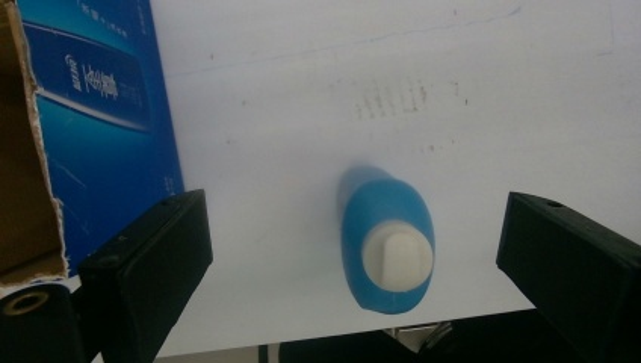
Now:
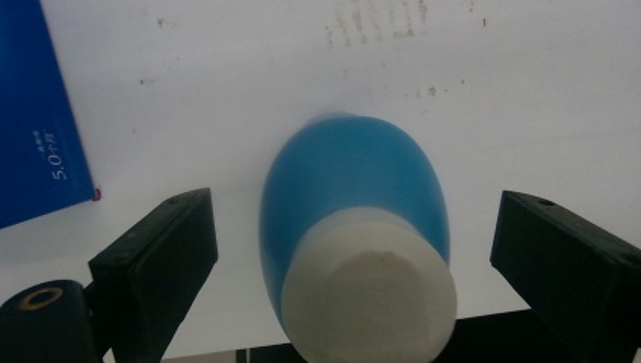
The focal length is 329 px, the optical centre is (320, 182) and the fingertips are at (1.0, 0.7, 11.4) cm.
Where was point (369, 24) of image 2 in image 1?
[386, 104]
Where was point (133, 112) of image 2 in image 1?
[221, 163]
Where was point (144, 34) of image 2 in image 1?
[232, 110]
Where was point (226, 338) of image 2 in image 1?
[255, 335]
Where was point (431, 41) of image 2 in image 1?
[430, 114]
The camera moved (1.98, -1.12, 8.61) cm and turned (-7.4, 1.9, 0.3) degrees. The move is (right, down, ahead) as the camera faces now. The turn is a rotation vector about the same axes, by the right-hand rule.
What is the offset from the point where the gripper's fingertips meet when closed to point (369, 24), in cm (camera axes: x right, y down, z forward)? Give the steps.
Same point in image 1: (386, 104)
Lens distortion: small
Corrected for the turn = (386, 104) rotated by (7.4, -1.9, -0.3) degrees = (377, 58)
Disparity in y = 58 − 24 = 34 px
Pixels from centre = 58 − 182 = -124 px
Depth = (focal length × move down − pixels from centre × move ahead) ÷ disparity = (329 × (-1.12) − (-124) × 8.61) ÷ 34 = (-368.48 − (-1067.64)) ÷ 34 = 699.16 ÷ 34 = 20.6 cm
Right of the camera = (x − centre x) × depth ÷ focal length = (369 − 320) × 20.6 ÷ 329 = 3.1 cm
Down from the camera = (y − centre y) × depth ÷ focal length = (24 − 182) × 20.6 ÷ 329 = -9.9 cm
From the fingertips = (right, down, depth) − fingertips = (3.1, -9.9, 20.6) − (1.0, 0.7, 11.4) = (2.1, -10.6, 9.2) cm
Is that point where the fingertips would close? no
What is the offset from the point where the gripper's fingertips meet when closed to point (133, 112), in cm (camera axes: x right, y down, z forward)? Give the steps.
Same point in image 1: (221, 163)
Lens distortion: small
Corrected for the turn = (221, 163) rotated by (7.4, -1.9, -0.3) degrees = (207, 120)
Disparity in x = 207 − 133 = 74 px
Pixels from centre = 207 − 320 = -113 px
Depth = (focal length × move right − pixels from centre × move ahead) ÷ disparity = (329 × 1.98 − (-113) × 8.61) ÷ 74 = (651.42 − (-972.93)) ÷ 74 = 1624.35 ÷ 74 = 22.0 cm
Right of the camera = (x − centre x) × depth ÷ focal length = (133 − 320) × 22.0 ÷ 329 = -12.5 cm
Down from the camera = (y − centre y) × depth ÷ focal length = (112 − 182) × 22.0 ÷ 329 = -4.7 cm
From the fingertips = (right, down, depth) − fingertips = (-12.5, -4.7, 22.0) − (1.0, 0.7, 11.4) = (-13.5, -5.4, 10.6) cm
Is that point where the fingertips would close? no
